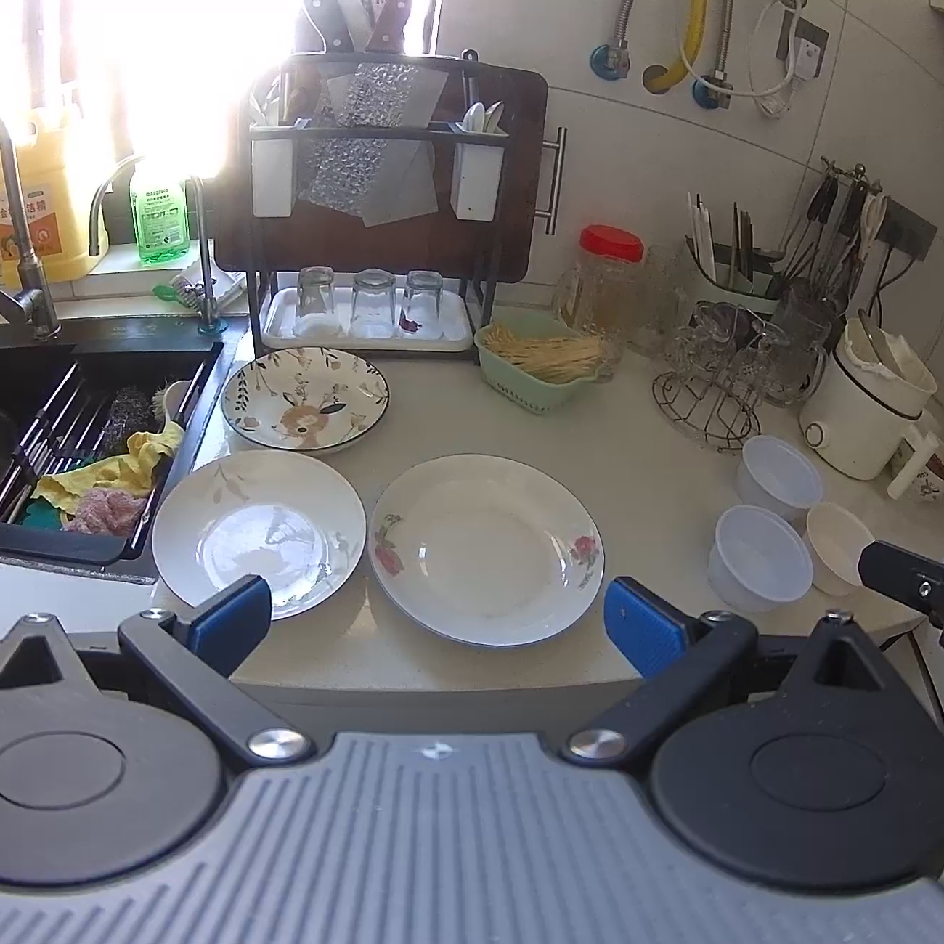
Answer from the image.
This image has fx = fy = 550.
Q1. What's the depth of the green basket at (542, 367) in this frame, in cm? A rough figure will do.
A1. 62cm.

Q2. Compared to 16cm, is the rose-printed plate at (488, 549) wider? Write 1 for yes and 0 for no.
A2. 1

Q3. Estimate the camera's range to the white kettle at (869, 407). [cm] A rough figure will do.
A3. 56cm.

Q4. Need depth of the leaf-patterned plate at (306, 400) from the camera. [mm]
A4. 608mm.

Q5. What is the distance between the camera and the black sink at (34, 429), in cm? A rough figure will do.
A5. 56cm.

